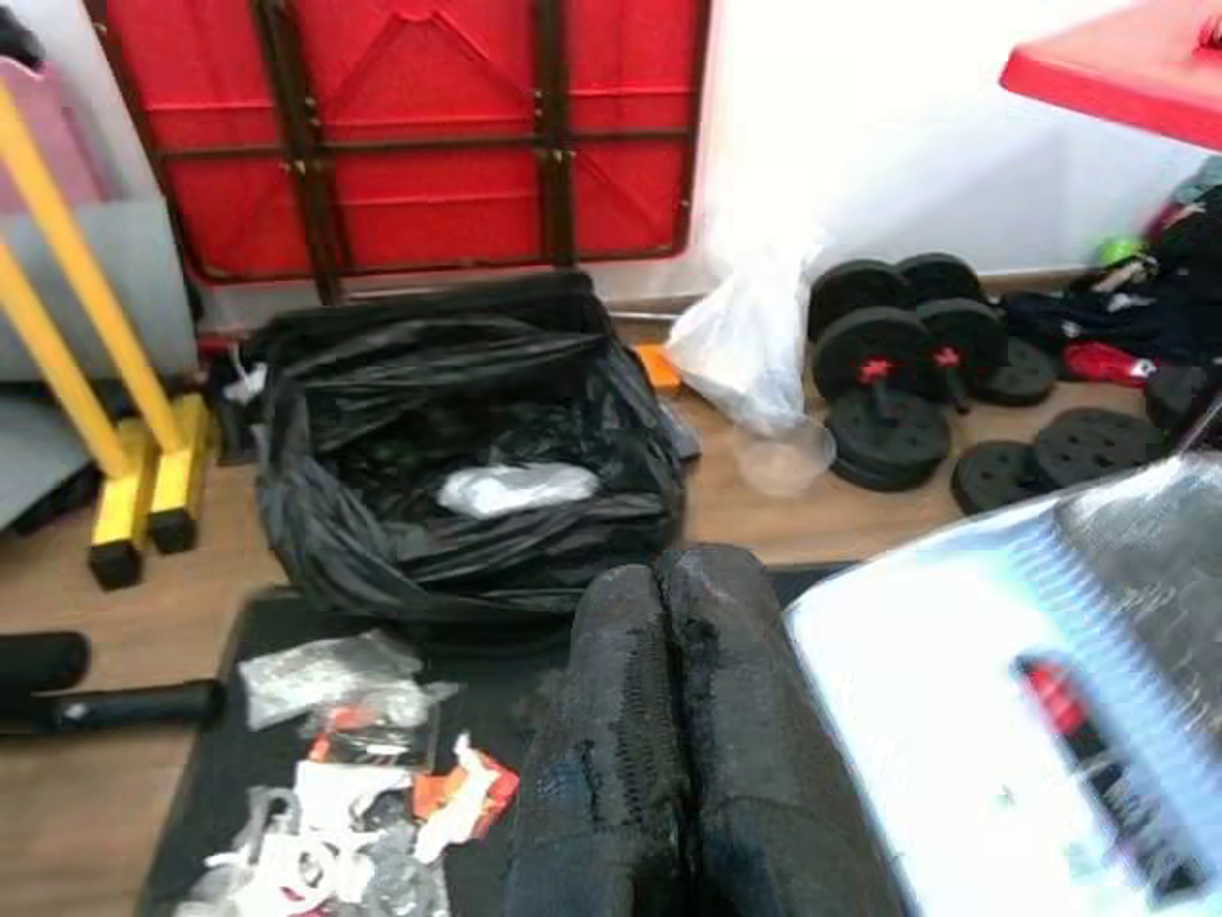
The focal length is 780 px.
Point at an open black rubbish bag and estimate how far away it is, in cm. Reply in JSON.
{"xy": [468, 480], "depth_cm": 103.9}
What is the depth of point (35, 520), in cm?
120.1
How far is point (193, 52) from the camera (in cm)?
109.8
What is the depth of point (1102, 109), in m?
0.62
